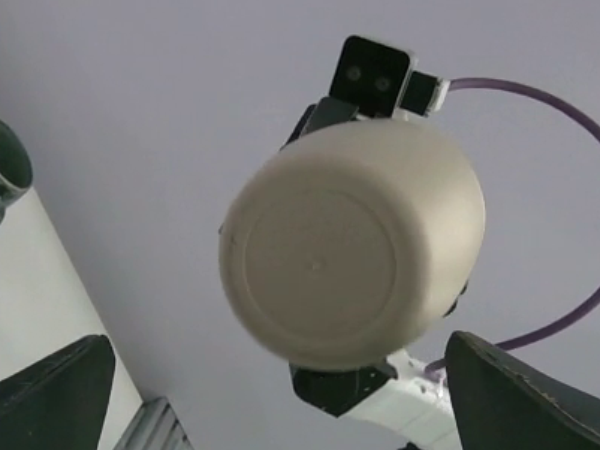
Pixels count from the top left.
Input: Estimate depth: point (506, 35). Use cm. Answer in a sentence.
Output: The distance from the camera to point (506, 35) is 75.2 cm.
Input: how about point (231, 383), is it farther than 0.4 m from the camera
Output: Yep.
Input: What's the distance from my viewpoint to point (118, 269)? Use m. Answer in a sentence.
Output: The distance from the camera to point (118, 269) is 0.840 m.
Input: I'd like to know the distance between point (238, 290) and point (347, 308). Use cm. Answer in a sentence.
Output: The estimated distance from point (347, 308) to point (238, 290) is 2.9 cm.
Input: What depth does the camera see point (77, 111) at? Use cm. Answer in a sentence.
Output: The distance between the lens and point (77, 111) is 79.8 cm.
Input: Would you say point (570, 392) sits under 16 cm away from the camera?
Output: Yep.
